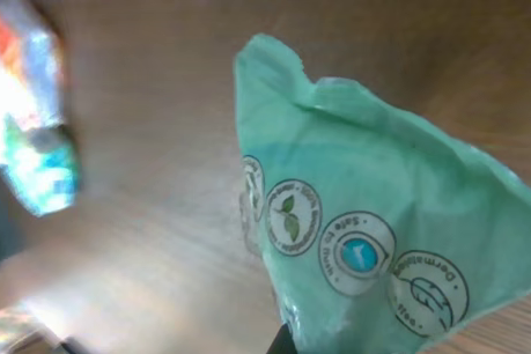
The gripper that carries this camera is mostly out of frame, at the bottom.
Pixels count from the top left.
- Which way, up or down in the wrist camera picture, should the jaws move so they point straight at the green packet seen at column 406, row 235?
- up
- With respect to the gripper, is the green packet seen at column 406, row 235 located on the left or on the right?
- right
